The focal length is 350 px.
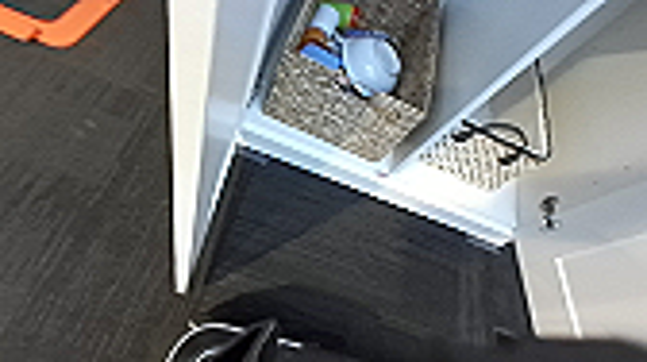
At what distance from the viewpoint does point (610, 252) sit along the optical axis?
688 millimetres

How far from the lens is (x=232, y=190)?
0.805 m

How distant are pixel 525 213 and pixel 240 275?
0.762 m

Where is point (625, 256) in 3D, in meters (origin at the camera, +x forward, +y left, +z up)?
(0.661, -0.592, -0.127)

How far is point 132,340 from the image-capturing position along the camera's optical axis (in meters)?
0.614

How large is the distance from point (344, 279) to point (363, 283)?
0.050 m

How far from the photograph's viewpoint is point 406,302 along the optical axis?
0.843m

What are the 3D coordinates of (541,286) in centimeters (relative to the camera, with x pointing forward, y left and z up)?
(81.2, -52.5, -22.9)

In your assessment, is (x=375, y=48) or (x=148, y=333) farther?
(x=375, y=48)

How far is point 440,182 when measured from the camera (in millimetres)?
924

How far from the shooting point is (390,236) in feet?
2.977

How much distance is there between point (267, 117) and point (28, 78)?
506 mm

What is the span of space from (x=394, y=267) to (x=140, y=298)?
0.573 m

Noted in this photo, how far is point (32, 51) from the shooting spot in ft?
2.478

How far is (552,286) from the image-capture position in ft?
2.573

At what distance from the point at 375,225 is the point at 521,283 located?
1.560ft

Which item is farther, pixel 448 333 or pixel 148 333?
pixel 448 333

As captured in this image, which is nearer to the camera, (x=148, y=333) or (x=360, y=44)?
(x=148, y=333)

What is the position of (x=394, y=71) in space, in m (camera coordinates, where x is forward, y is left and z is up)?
(0.879, -0.193, 0.303)

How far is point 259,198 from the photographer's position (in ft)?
2.702

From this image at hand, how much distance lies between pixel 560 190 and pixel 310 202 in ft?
2.029
